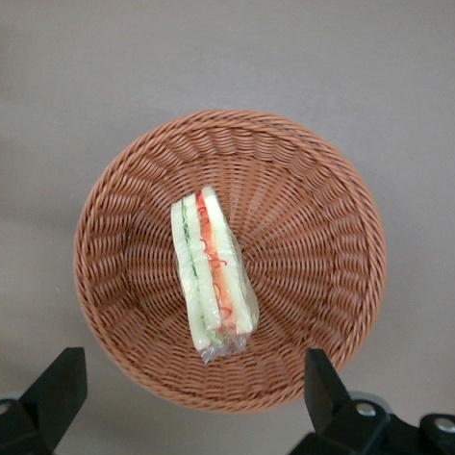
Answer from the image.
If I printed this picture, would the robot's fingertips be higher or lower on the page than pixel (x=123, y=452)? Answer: higher
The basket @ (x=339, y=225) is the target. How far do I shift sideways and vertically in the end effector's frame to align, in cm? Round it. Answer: right by 13; up by 3
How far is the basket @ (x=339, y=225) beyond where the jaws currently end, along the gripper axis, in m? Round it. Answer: 0.21
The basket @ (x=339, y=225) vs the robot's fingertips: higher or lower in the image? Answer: higher
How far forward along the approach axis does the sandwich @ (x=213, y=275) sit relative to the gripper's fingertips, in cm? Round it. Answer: 14
